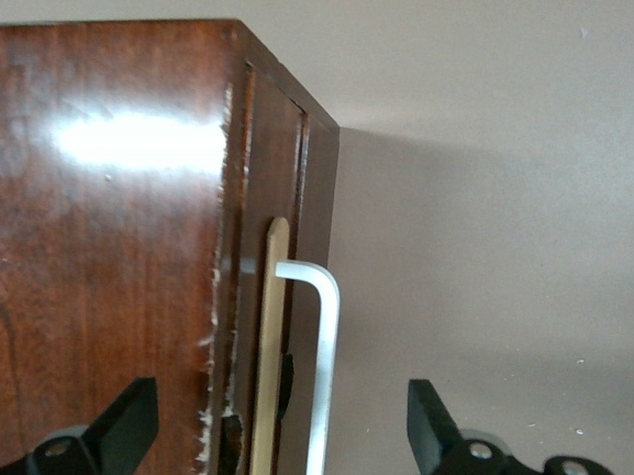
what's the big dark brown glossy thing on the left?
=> a wooden cabinet
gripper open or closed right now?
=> open, jaws wide apart
Is the white bar handle at [321, 379] more in the foreground than point [91, 416]? True or false?
=> false
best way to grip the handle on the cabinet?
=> jaws either side of the long straight bar
What's the distance between point [213, 348] and the white bar handle at [321, 379]? I need it in millimetres. A rough figure will do. Answer in a sentence.
=> Taking depth into account, point [213, 348] and the white bar handle at [321, 379] are 69 mm apart.
